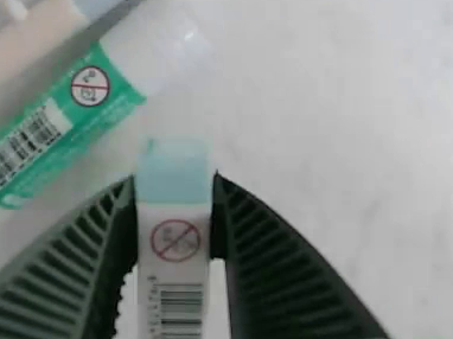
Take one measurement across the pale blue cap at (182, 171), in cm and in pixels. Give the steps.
Actual size ~ 1.7 cm
Endpoints: (135, 171), (211, 171)
Size in the image = 211 - 135 = 76 px
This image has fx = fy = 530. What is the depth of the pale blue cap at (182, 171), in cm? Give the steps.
Distance from the camera = focal length * actual size / size in the image = 530 * 1.7 / 76 = 11.9 cm
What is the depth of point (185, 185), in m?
0.116
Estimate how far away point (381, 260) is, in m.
0.176
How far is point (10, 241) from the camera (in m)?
0.165
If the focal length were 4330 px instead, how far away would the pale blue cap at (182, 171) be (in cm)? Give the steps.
Distance from the camera = focal length * actual size / size in the image = 4330 * 1.7 / 76 = 96.9 cm
